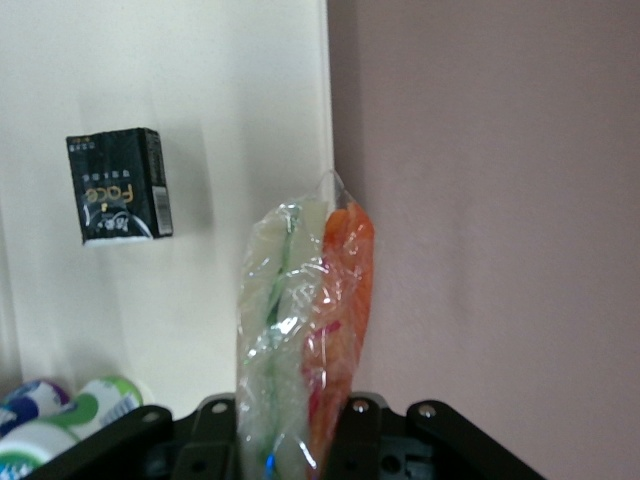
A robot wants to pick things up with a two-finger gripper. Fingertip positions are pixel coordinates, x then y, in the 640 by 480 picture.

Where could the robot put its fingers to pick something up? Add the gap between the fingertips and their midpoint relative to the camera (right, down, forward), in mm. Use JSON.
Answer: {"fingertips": [[72, 192], [187, 176]], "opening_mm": 85, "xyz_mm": [-136, -39, 267]}

